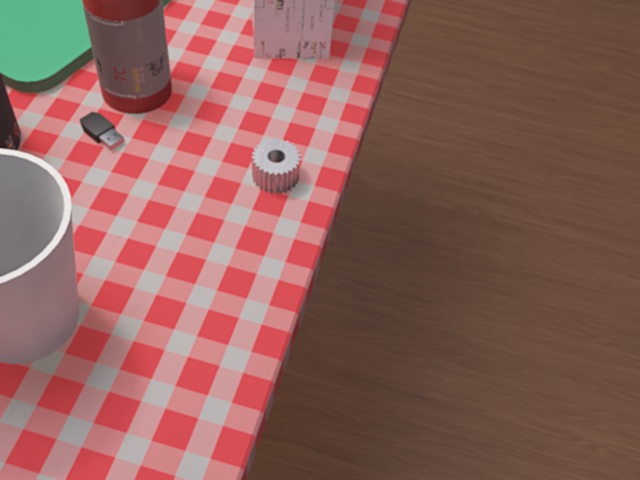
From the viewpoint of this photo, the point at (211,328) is 18 inches away.
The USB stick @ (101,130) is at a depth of 21 inches.
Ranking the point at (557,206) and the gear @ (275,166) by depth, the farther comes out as the point at (557,206).
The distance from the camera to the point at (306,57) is 23 inches.
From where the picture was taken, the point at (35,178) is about 16 inches away.
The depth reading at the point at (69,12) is 24 inches.
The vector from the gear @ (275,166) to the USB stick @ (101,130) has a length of 5 inches.
